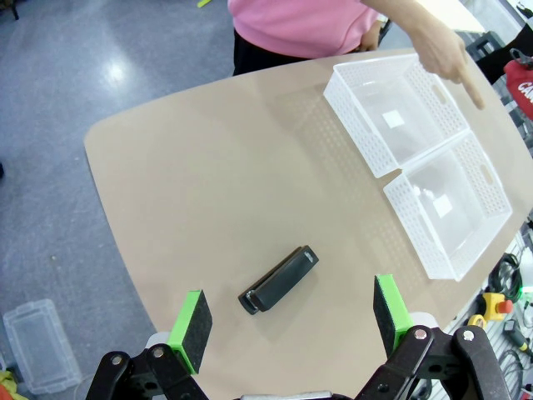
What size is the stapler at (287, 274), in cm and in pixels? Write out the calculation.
True span ≈ 12.1 cm
Opposite edges: (246, 309), (314, 253)
Span in the image = √((314 - 246)² + (309 - 253)²) = 88 px
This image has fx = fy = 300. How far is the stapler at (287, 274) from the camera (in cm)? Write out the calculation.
Depth = focal length · true span / span in the image = 300 · 12.1 / 88 = 41.2 cm
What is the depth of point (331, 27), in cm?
58.1
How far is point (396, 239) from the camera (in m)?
0.502
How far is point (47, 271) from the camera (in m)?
1.059
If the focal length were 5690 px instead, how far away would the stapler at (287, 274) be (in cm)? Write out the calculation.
Depth = focal length · true span / span in the image = 5690 · 12.1 / 88 = 782.4 cm
